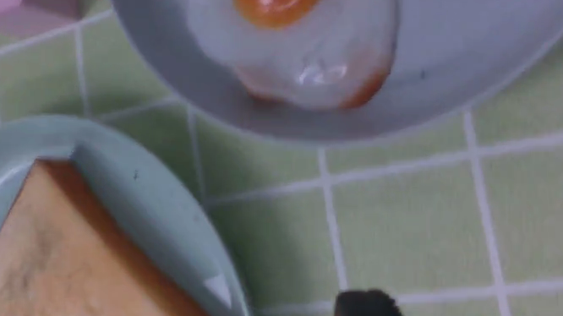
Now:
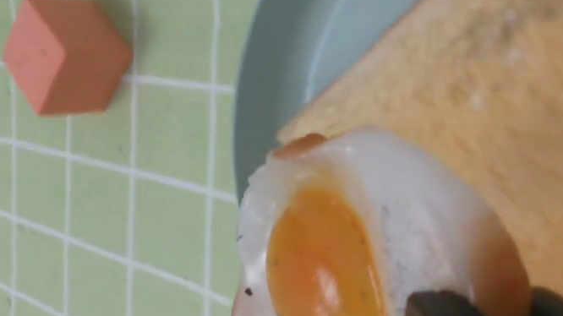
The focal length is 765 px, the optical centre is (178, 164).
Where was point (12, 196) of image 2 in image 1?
out of view
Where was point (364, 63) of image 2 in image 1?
out of view
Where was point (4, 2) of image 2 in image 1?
out of view
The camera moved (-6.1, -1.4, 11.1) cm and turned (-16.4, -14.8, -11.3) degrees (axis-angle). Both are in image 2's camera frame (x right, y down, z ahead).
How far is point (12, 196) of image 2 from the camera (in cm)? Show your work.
Match in image 1: out of view, so can't triangulate
Estimated depth ~ 41.0 cm
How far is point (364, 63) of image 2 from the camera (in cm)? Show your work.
Match in image 1: out of view, so can't triangulate
Estimated depth ~ 22.0 cm
